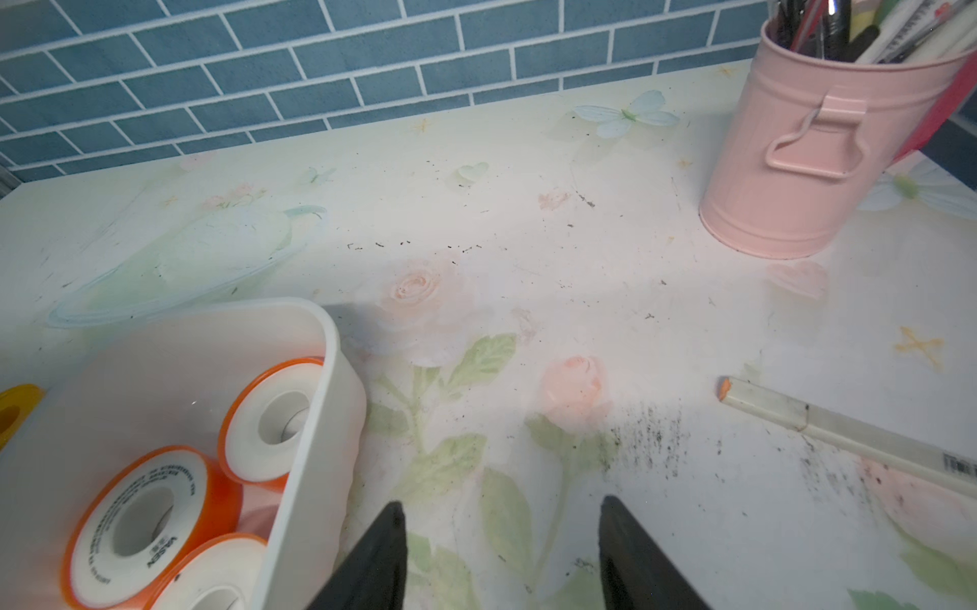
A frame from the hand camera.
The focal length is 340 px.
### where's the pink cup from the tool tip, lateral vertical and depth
Head 17.3 centimeters to the right, 9.4 centimeters up and 14.3 centimeters forward.

